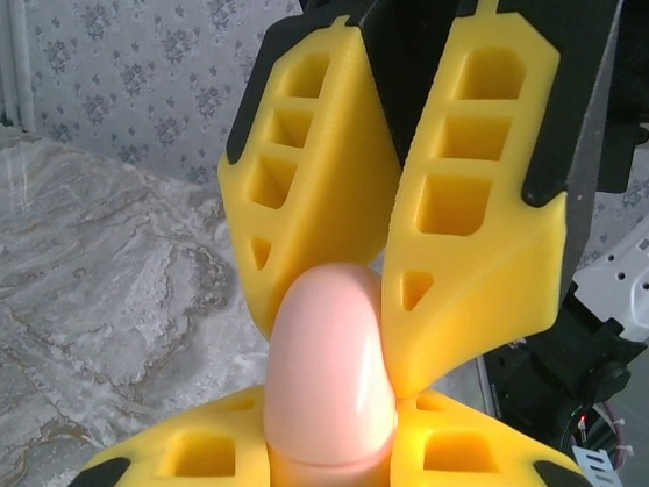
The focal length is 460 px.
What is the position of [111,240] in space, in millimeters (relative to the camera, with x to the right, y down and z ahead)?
(-239, -4, 504)

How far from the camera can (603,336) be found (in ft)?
1.171

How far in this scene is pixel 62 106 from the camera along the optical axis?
2.280 feet

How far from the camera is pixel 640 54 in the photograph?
86mm

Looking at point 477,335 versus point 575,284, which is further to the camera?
point 575,284

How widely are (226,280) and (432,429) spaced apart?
0.458m

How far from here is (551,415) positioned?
407mm

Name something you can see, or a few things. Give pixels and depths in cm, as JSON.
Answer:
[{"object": "pale pink rounded charging case", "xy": [332, 370], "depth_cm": 5.9}]

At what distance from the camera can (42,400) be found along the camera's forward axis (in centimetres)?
34.3

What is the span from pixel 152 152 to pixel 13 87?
0.728 feet

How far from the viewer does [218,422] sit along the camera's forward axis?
0.218 ft

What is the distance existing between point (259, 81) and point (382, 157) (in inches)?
1.13

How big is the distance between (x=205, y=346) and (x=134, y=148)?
1.414ft

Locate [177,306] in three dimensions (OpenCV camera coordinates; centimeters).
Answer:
(-14.8, 6.3, 45.5)

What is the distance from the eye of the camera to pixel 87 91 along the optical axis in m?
0.676

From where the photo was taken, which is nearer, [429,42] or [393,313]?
[393,313]

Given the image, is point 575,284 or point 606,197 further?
point 606,197

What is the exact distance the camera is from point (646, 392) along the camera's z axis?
0.562 metres
